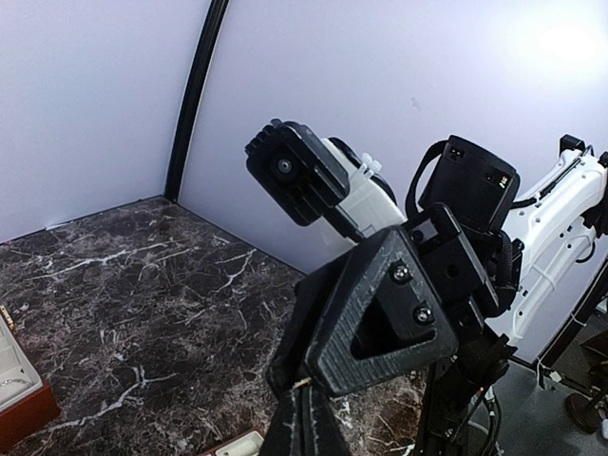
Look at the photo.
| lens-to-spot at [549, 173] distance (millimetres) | 282 |
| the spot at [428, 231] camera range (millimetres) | 152 |
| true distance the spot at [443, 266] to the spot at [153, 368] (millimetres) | 355 |
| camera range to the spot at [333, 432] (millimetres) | 67 |
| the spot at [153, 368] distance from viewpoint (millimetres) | 351 |
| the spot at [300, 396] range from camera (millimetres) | 86 |
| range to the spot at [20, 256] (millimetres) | 405 |
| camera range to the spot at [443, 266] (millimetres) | 144 |
